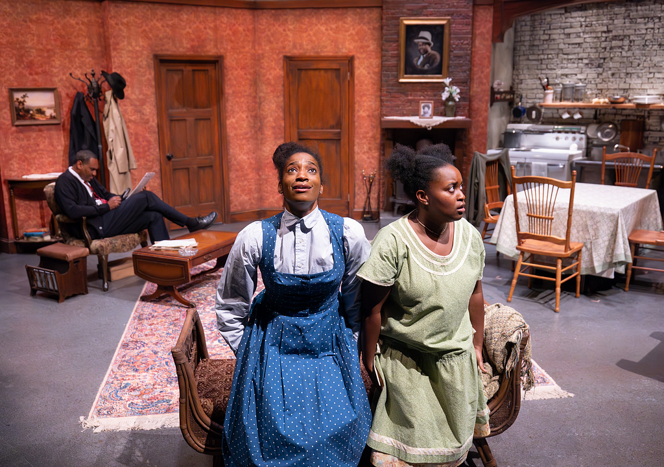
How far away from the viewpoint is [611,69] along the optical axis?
8078 mm

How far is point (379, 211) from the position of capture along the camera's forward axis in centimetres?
766

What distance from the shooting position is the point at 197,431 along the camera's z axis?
2.24 metres

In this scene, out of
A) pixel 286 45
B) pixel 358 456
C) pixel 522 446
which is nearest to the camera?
pixel 358 456

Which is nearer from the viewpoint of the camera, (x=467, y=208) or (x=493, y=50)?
(x=467, y=208)

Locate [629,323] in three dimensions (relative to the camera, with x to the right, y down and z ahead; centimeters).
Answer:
(219, 67, 425)

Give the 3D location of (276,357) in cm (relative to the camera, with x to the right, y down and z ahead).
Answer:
(-19, 43, 203)

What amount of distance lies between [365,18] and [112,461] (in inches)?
245

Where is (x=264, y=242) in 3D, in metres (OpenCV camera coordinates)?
(-0.24, 0.03, 2.05)

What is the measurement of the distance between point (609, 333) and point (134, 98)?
5.59 meters

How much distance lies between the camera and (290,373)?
2.00m

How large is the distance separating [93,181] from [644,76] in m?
7.13

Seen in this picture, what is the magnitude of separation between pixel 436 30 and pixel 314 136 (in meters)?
2.07

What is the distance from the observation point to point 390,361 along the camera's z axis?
2117mm

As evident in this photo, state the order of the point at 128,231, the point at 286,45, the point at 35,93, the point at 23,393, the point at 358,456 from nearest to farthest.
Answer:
the point at 358,456, the point at 23,393, the point at 128,231, the point at 35,93, the point at 286,45

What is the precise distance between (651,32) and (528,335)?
711 cm

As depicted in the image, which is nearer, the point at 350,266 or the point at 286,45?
the point at 350,266

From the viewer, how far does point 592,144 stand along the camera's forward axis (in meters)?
8.27

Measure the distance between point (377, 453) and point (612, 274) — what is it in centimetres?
337

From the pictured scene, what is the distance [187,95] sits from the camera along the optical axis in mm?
7242

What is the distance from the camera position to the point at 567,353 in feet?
12.4

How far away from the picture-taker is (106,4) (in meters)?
6.52

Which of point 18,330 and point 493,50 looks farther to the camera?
point 493,50
